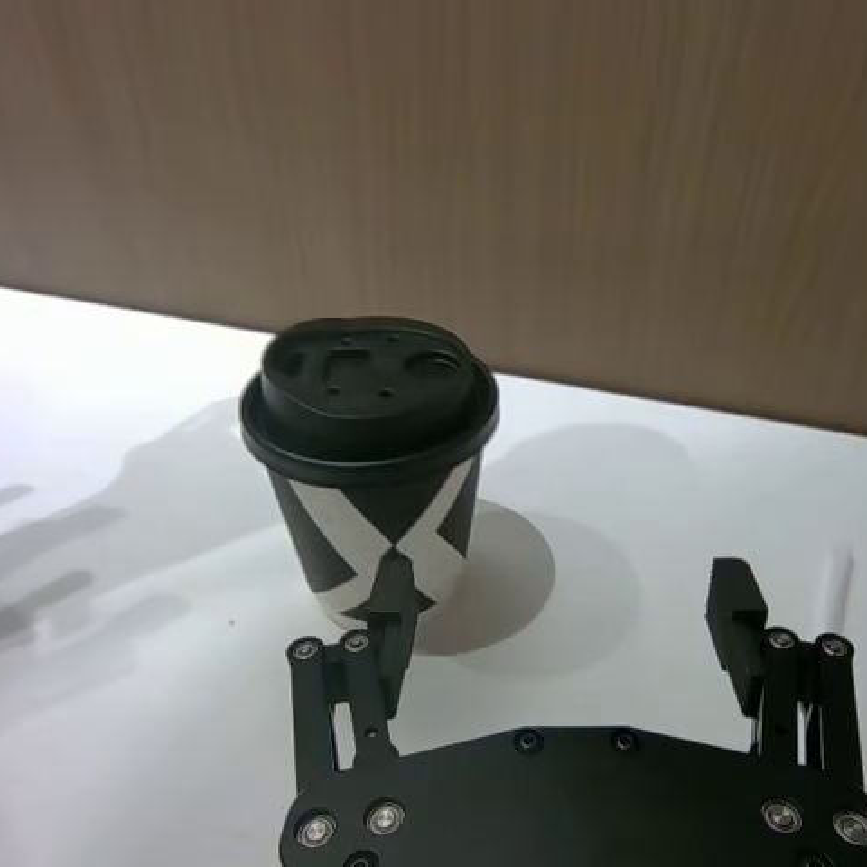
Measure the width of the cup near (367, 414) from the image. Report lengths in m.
0.077
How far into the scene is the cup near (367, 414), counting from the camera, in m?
0.210
